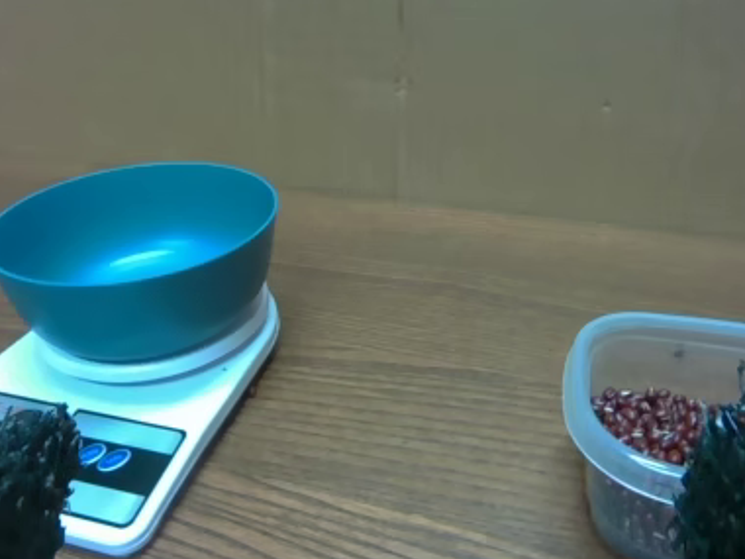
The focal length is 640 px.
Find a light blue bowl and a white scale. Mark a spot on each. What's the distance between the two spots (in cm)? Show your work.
Light blue bowl: at (128, 254), depth ≈ 44.7 cm
White scale: at (149, 408), depth ≈ 34.2 cm
Gap in the image plane ≈ 9.4 cm
Depth gap = 44.7 − 34.2 = 10.5 cm
Straight-line distance = √(gap in the image plane² + depth gap²) = √(9.4² + 10.5²) = 14.1 cm
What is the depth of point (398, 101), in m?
0.623
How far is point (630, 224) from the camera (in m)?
0.607
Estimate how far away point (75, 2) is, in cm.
68.2
